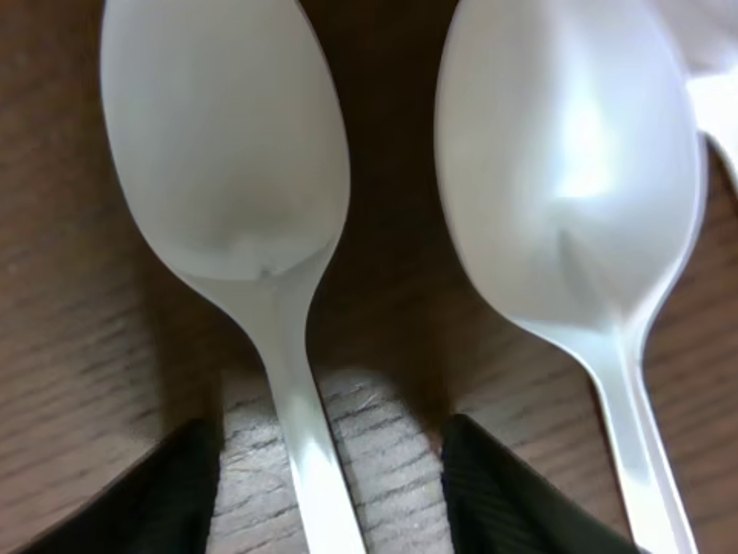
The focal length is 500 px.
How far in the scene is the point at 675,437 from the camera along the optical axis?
4.19 inches

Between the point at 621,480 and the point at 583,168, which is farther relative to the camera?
the point at 621,480

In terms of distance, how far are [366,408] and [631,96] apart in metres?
0.07

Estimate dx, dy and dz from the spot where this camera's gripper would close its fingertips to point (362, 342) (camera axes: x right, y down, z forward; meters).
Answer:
(0.008, -0.022, -0.001)

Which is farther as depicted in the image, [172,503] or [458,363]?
[458,363]

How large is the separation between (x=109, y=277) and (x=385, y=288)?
0.162ft

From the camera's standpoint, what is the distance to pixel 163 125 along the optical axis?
0.08 meters

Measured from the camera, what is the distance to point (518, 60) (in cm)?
7.9

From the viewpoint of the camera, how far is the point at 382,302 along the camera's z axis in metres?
0.09

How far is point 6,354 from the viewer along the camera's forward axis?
87mm

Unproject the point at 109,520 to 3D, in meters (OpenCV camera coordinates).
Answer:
(-0.032, 0.030, 0.059)

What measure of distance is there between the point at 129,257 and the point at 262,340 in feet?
0.09

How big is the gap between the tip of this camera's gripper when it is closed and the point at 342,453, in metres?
0.007

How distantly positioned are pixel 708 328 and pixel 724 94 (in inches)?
1.65

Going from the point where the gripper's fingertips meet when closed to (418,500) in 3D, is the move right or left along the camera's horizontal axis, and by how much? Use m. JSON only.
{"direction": "right", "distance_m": 0.020}

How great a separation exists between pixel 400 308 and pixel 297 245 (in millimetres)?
22

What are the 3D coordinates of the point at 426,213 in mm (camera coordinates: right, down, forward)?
(10, -11, 87)

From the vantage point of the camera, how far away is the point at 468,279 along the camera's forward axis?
9.2 centimetres

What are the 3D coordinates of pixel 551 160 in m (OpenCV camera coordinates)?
(0.029, -0.019, 0.084)

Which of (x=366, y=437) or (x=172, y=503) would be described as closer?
(x=172, y=503)

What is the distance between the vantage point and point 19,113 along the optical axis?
75mm

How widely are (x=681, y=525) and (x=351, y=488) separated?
7.2 centimetres

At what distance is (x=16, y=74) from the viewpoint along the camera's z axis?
0.07 m

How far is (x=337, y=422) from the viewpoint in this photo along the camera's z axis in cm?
9.8

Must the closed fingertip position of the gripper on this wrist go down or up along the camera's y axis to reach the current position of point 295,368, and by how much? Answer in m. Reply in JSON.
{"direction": "up", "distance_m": 0.017}
